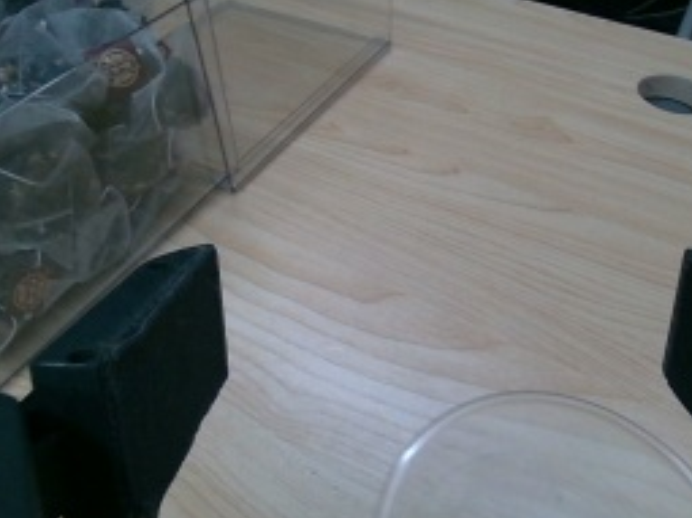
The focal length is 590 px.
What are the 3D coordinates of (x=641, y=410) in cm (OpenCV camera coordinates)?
(11.8, 6.1, 22.5)

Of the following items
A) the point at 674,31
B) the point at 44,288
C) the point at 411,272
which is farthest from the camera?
the point at 674,31

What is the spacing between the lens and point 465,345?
0.25 metres

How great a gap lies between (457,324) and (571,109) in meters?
0.19

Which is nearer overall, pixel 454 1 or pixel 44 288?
pixel 44 288

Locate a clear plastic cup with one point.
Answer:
[560, 497]

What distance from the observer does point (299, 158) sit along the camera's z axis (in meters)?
0.34

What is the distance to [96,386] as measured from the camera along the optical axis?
6.5 centimetres

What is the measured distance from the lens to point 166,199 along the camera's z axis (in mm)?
291

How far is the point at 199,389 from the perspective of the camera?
87 millimetres

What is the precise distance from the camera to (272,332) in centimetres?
26.0

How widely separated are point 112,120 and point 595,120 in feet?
0.92

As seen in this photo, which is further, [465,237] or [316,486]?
[465,237]

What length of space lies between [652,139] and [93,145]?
0.31 metres

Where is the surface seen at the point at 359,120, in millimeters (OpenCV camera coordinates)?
(9, -86, 368)

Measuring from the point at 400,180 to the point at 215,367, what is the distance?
24.7 centimetres

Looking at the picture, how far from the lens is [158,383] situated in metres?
0.08

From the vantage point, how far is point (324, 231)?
0.30 meters
